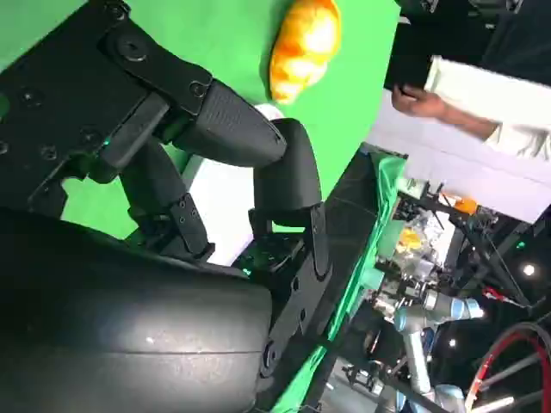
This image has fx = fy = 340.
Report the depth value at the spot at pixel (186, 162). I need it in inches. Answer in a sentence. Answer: From the lens, the spot at pixel (186, 162) is about 9.9 in away.
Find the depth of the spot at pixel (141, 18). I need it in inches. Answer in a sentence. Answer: In this image, the depth of the spot at pixel (141, 18) is roughly 6.9 in.
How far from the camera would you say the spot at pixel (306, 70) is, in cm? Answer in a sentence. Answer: From the lens, the spot at pixel (306, 70) is about 29.0 cm away.
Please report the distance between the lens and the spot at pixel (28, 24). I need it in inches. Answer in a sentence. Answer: The estimated depth of the spot at pixel (28, 24) from the camera is 5.5 in.
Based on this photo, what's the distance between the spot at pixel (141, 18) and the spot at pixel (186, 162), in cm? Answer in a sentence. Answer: Measured in 3D, the distance from the spot at pixel (141, 18) to the spot at pixel (186, 162) is 10.0 cm.
